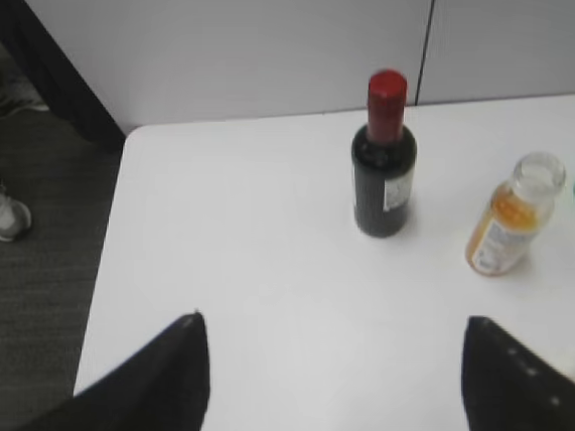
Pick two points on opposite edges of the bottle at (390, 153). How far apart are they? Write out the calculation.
Actual span: about 5.6 cm
Endpoints: (351, 153), (416, 153)
Span in the image = 416 - 351 = 65 px
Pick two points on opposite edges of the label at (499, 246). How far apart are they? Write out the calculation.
Actual span: about 4.1 cm
Endpoints: (482, 238), (520, 257)
Span in the image = sqrt((520 - 482)^2 + (257 - 238)^2) = 42 px
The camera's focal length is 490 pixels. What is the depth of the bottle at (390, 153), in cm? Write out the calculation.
Depth = focal length * actual span / span in the image = 490 * 5.6 / 65 = 42.2 cm
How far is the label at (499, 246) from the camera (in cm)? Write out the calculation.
Depth = focal length * actual span / span in the image = 490 * 4.1 / 42 = 47.8 cm
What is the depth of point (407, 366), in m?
0.50
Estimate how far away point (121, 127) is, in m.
0.67
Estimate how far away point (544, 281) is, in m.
0.53
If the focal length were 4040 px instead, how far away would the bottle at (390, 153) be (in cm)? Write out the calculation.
Depth = focal length * actual span / span in the image = 4040 * 5.6 / 65 = 348.1 cm
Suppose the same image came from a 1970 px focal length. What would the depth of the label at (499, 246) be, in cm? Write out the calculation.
Depth = focal length * actual span / span in the image = 1970 * 4.1 / 42 = 192.3 cm
